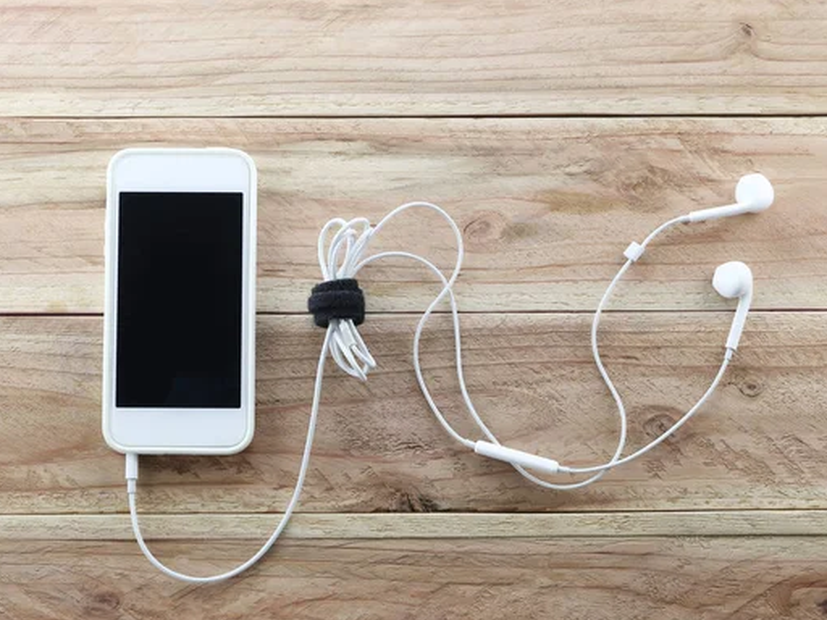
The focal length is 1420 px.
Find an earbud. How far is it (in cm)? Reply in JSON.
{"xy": [735, 288], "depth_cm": 59.1}
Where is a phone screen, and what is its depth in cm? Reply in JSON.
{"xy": [180, 299], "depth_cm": 58.9}
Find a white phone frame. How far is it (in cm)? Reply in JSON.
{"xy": [181, 418], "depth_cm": 58.7}
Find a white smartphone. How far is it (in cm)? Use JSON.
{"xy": [178, 301], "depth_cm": 58.9}
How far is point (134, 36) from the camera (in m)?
0.612
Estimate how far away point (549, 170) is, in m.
0.609
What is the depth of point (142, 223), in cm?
59.2
